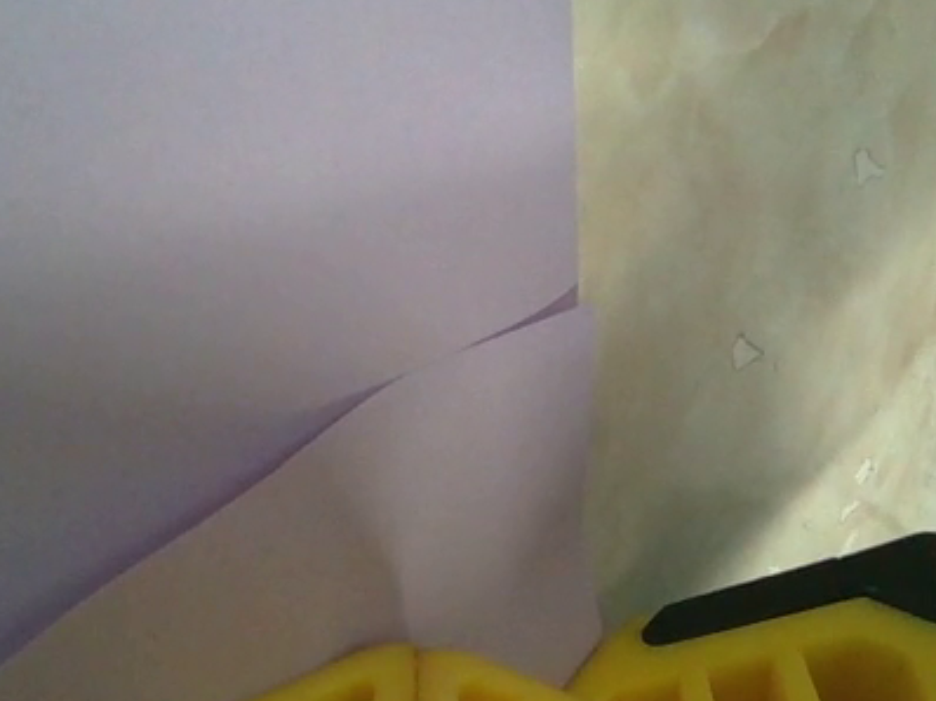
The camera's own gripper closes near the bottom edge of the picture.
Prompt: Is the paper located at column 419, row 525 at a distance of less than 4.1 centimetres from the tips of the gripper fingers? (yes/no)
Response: Yes

